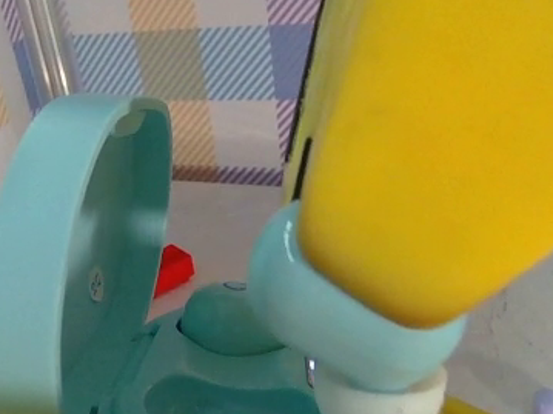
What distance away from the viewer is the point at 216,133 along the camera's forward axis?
765 millimetres

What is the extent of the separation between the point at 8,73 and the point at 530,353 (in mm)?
645

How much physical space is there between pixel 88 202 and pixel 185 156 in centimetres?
72.8

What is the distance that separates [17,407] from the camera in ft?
0.193

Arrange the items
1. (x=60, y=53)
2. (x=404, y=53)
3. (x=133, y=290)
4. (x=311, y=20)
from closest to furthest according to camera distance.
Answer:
(x=404, y=53), (x=133, y=290), (x=311, y=20), (x=60, y=53)

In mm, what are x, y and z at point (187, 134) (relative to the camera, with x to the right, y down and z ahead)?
(-116, -94, 780)

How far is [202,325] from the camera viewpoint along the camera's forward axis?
0.277 feet

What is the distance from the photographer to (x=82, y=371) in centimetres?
7.1

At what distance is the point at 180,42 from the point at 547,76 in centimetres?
72.0

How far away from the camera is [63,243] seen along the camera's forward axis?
0.173 feet

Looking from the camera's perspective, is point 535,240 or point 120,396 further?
point 120,396

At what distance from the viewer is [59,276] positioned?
0.175 ft

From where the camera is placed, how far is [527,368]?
0.393 metres

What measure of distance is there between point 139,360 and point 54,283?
0.090 feet

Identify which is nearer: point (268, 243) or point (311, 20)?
point (268, 243)

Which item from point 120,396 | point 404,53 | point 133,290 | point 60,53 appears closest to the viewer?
point 404,53

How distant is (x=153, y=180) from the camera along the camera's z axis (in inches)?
3.70

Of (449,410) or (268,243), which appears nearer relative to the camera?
(268,243)

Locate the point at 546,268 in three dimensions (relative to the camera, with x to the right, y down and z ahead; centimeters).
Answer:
(21.7, 5.0, 49.3)

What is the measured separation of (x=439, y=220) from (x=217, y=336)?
0.045 metres

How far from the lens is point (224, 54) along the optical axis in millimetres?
715

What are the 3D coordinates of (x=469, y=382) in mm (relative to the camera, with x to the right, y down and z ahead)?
(122, 111, 386)

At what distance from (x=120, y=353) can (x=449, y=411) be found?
0.044 meters
